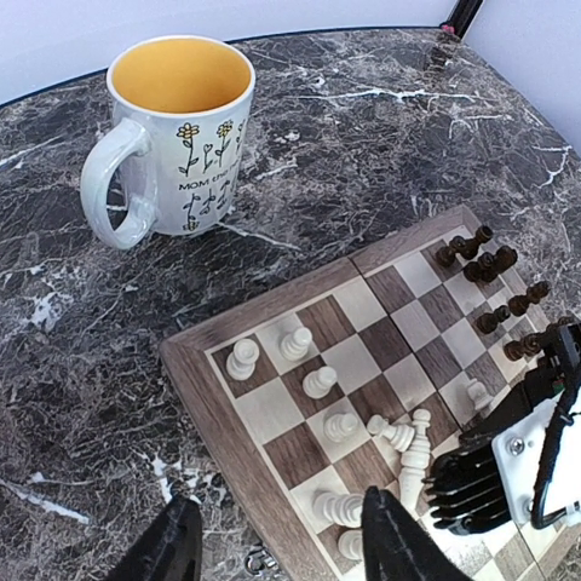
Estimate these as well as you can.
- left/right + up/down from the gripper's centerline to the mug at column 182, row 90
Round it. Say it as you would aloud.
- Seven centimetres left / eleven centimetres up
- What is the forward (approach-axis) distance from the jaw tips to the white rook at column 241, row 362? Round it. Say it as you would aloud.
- Thirteen centimetres
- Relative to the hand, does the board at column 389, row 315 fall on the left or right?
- Right
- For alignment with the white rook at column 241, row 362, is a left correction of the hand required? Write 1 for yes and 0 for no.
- 1
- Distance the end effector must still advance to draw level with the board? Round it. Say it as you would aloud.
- Eighteen centimetres
